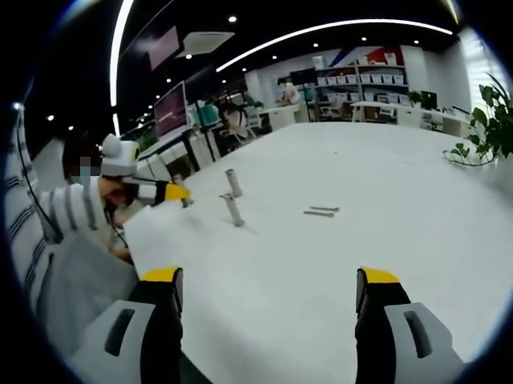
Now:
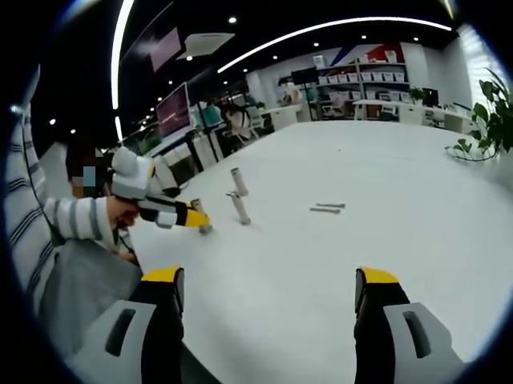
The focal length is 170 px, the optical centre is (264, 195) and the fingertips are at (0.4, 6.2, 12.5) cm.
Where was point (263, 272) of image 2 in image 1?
[256, 274]
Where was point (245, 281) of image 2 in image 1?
[238, 282]
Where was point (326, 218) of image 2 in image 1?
[321, 221]
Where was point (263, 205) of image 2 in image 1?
[257, 205]
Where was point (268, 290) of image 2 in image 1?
[261, 292]
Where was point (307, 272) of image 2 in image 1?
[301, 275]
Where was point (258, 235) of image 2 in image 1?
[252, 237]
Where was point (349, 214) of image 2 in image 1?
[344, 216]
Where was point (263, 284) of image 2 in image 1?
[256, 286]
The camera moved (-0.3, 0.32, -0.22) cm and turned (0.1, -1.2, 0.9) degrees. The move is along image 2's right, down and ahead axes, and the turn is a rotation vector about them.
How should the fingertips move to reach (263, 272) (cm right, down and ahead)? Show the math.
Same point in image 1: (256, 274)
Lens distortion: small
With the camera's turn undone = (256, 274) rotated by (-0.1, 1.2, -0.9) degrees = (261, 274)
Parallax in x = 261 - 263 = -2 px, too small to triangulate
Depth: about 20.5 cm
Right of the camera: about -0.2 cm
Down from the camera: about 10.0 cm
Offset = (right, down, depth) - fingertips = (-0.2, 10.0, 20.5) - (0.4, 6.2, 12.5) = (-0.6, 3.8, 8.0) cm
Between the fingers? no
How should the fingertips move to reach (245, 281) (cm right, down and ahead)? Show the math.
Same point in image 1: (238, 282)
Lens distortion: small
With the camera's turn undone = (238, 282) rotated by (-0.1, 1.2, -0.9) degrees = (243, 282)
Parallax in x = 243 - 245 = -2 px, too small to triangulate
Depth: about 19.9 cm
Right of the camera: about -2.5 cm
Down from the camera: about 11.1 cm
Offset = (right, down, depth) - fingertips = (-2.5, 11.1, 19.9) - (0.4, 6.2, 12.5) = (-2.9, 4.9, 7.4) cm
Between the fingers? no
